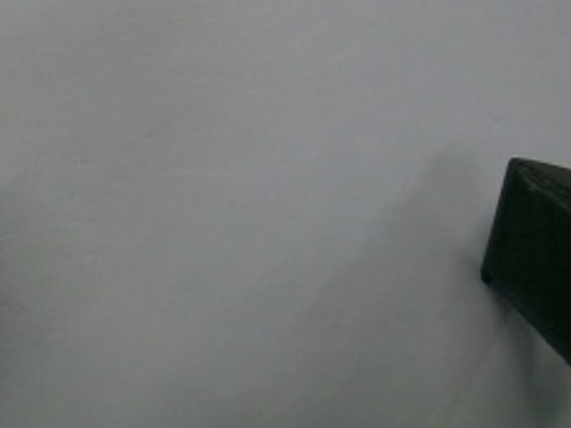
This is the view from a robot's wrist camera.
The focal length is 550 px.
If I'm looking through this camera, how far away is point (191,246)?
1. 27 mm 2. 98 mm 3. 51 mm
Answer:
2
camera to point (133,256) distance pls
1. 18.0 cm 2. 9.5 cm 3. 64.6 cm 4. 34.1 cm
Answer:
2
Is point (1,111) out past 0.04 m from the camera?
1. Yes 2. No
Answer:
1
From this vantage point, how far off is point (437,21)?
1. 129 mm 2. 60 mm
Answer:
1
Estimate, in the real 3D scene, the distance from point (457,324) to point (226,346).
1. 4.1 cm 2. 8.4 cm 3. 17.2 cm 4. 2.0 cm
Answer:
1
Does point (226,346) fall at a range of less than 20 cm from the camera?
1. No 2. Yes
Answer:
2
